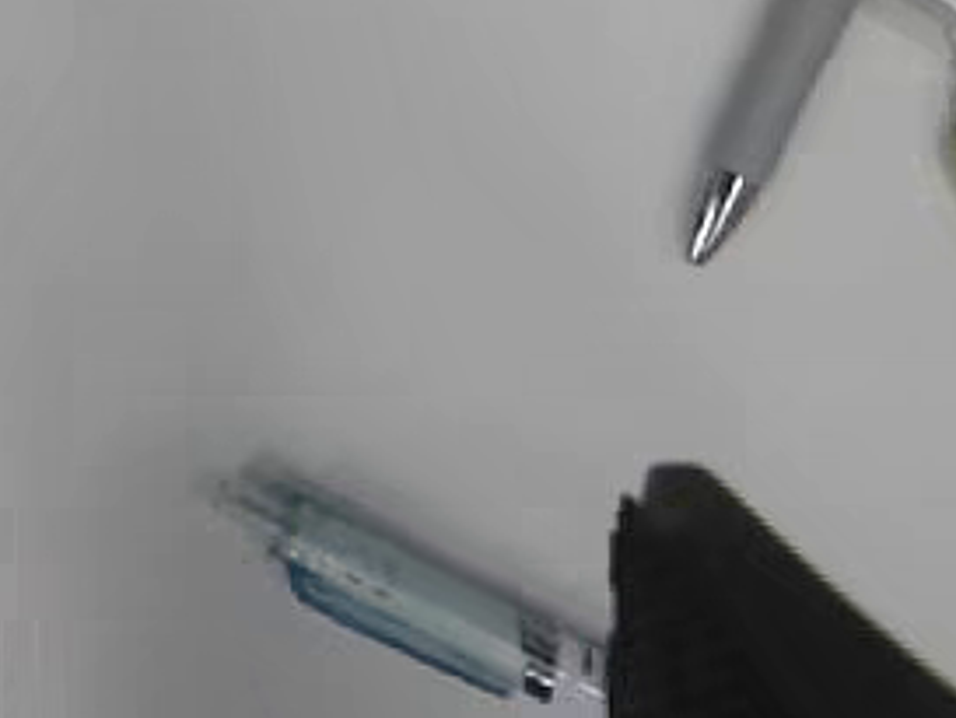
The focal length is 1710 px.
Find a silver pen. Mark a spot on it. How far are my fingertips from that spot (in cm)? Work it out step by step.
Where the fingertips would meet: at (289, 523), depth ≈ 12.1 cm
Silver pen: at (348, 562), depth ≈ 27.4 cm
Forward = object depth - fingertip depth = 27.4 - 12.1 = 15.3 cm
Right of the fingertips ≈ 0.8 cm
Down from the fingertips ≈ 3.8 cm
Total distance = sqrt(forward^2 + right^2 + down^2) = sqrt(15.3^2 + 0.8^2 + 3.8^2) = 15.8 cm
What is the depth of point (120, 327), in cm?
27.7
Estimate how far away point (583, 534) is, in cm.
28.5
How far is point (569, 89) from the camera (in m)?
0.274
